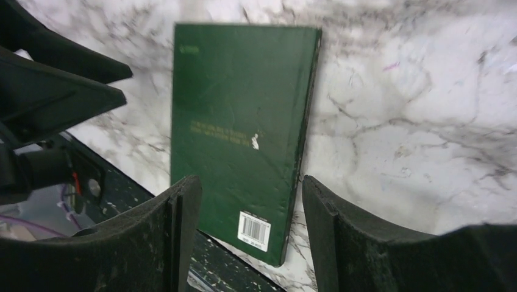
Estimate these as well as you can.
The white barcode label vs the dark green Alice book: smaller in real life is the white barcode label.
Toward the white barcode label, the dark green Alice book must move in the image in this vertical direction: down.
